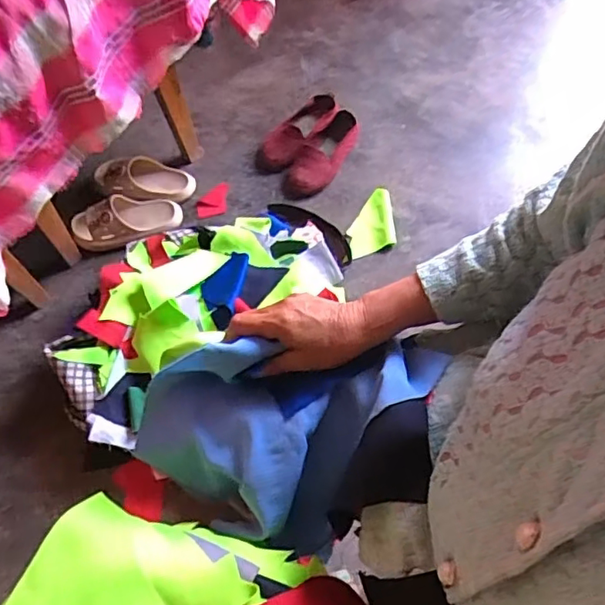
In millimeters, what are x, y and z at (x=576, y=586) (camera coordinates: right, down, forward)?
(119, 123, 243)

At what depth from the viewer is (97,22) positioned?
2.496 feet

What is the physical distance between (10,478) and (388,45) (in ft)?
4.08

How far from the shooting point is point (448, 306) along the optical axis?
18.79 inches

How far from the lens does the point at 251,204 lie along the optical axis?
1.19m

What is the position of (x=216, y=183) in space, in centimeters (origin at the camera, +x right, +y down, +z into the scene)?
(-18.3, -25.4, 120.8)

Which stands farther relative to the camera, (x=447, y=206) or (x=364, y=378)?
(x=447, y=206)

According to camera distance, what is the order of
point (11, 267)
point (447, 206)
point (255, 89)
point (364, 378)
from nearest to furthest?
1. point (364, 378)
2. point (11, 267)
3. point (447, 206)
4. point (255, 89)

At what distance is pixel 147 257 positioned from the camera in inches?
41.57

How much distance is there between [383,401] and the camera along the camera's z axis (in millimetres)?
446

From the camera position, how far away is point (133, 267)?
104.9cm

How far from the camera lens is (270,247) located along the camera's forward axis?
1.01m

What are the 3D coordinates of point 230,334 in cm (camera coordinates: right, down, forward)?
(-6.4, 2.9, 49.4)

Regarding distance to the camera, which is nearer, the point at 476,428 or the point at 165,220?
the point at 476,428

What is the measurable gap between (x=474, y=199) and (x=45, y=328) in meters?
0.88

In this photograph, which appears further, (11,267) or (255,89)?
(255,89)

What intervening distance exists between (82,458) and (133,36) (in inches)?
26.17

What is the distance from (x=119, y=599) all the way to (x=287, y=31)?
1.33 metres

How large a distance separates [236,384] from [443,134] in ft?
3.05

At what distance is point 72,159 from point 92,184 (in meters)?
0.37

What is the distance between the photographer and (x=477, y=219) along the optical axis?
111.2 cm

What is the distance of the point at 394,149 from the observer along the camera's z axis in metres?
1.21

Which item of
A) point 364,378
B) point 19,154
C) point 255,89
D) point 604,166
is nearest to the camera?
point 604,166
